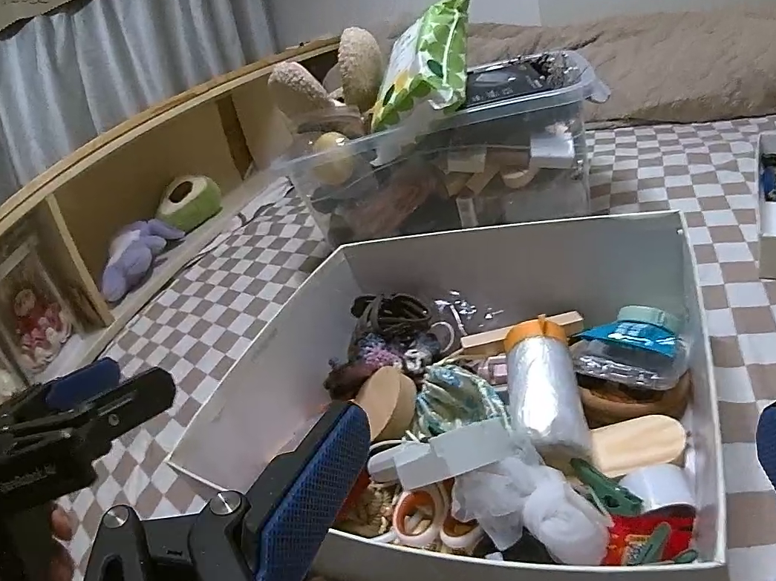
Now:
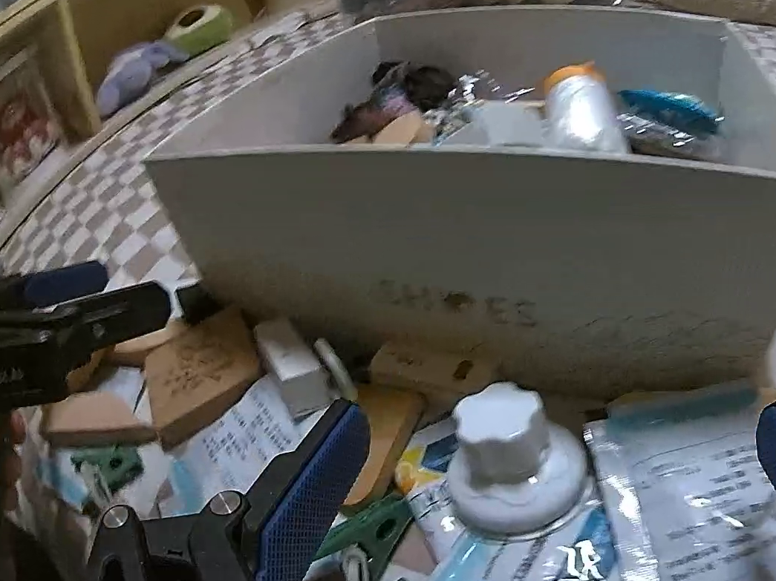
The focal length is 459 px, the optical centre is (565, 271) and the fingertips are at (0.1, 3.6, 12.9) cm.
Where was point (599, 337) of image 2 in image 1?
out of view
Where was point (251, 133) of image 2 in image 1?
[253, 403]
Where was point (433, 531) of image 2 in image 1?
out of view
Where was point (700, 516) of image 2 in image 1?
out of view
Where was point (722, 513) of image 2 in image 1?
out of view
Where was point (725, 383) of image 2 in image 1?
out of view
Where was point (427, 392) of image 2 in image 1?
out of view
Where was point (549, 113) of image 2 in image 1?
[510, 395]
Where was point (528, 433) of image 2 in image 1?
out of view
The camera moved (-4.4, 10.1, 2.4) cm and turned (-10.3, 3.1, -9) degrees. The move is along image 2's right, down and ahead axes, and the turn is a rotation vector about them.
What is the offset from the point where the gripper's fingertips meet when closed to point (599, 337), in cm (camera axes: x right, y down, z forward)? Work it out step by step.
In image 1: out of view, so can't triangulate
Estimated depth ≈ 16.5 cm
Right of the camera = (x − centre x) × depth / focal length = (599 − 565) × 16.5 / 459 = 1.2 cm
Down from the camera = (y − centre y) × depth / focal length = (337 − 271) × 16.5 / 459 = 2.4 cm
Offset = (right, down, depth) − fingertips = (1.2, 2.4, 16.5) − (0.1, 3.6, 12.9) = (1.1, -1.2, 3.6) cm
Would the fingertips close on that exact spot? no
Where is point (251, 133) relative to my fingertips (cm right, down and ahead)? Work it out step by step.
In image 1: (253, 403)
Lens distortion: too large to triangulate
Estimated depth ≈ 23.6 cm
Right of the camera ≈ -20.4 cm
Down from the camera ≈ -8.9 cm
Offset = (right, down, depth) − fingertips = (-20.4, -8.9, 23.6) − (0.1, 3.6, 12.9) = (-20.5, -12.5, 10.7) cm
Would the fingertips close on that exact spot? no
